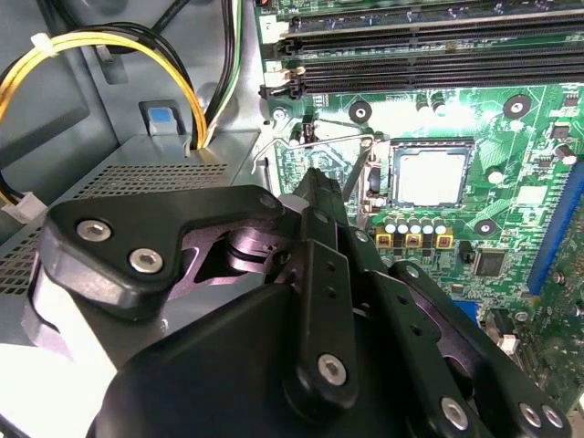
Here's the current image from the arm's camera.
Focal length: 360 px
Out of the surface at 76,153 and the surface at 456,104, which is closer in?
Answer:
the surface at 456,104
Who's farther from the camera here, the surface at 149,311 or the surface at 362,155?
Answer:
the surface at 362,155
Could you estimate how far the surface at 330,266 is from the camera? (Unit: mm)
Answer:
95 mm
